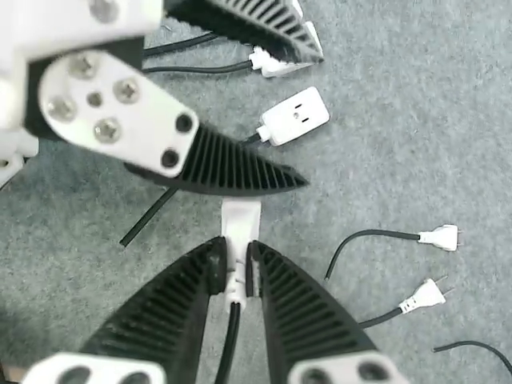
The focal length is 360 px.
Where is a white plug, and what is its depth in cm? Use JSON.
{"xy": [427, 295], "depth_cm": 32.8}
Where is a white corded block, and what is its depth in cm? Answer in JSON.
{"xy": [241, 212], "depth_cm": 13.7}
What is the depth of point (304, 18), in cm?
30.5
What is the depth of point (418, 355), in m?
0.34
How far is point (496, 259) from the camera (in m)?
0.37
